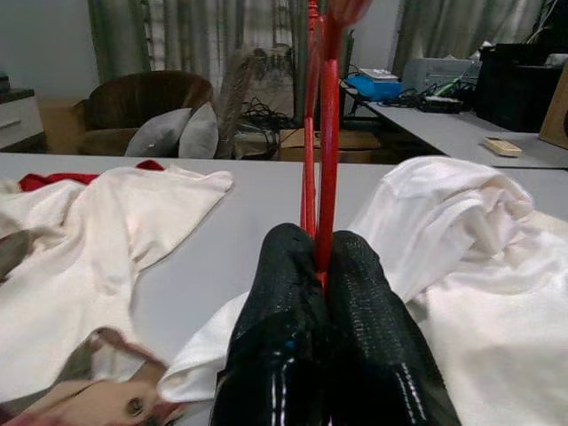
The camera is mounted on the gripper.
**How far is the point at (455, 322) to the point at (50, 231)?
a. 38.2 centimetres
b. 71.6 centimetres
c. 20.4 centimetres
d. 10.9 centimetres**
a

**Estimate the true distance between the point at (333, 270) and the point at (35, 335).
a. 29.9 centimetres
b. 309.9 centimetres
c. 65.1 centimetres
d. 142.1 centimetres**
a

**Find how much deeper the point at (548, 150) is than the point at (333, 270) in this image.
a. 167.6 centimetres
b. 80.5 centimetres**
b

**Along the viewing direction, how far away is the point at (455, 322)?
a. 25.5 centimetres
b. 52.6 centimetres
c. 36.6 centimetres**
a

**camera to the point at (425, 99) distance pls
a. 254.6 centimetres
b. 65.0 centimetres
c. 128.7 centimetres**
c

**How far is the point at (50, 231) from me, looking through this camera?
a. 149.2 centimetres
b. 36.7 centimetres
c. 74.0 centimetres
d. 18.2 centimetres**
b

